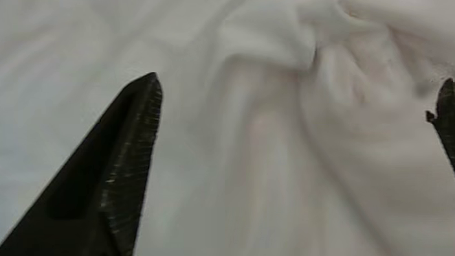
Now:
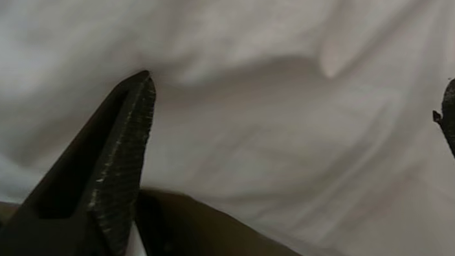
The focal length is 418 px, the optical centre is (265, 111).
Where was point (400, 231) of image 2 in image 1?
out of view
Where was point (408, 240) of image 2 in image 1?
out of view
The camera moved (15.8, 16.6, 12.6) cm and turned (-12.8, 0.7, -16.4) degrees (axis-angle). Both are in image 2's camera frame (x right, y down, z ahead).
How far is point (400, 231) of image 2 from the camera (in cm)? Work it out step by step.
Match in image 1: out of view, so can't triangulate
Depth by eye ~ 21.1 cm
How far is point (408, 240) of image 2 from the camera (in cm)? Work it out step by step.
Match in image 1: out of view, so can't triangulate
Depth by eye ~ 21.0 cm
